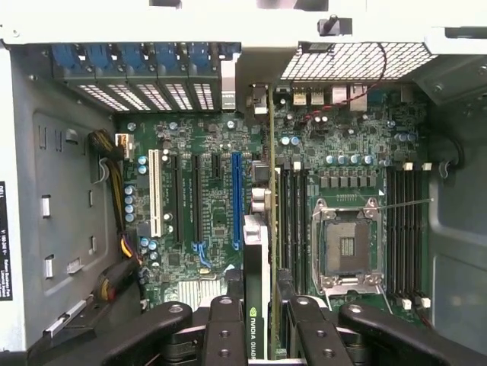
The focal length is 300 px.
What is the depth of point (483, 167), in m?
0.259
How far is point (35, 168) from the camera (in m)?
0.176
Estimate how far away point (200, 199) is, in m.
0.302
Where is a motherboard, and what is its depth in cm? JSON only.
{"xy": [347, 248], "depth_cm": 32.0}
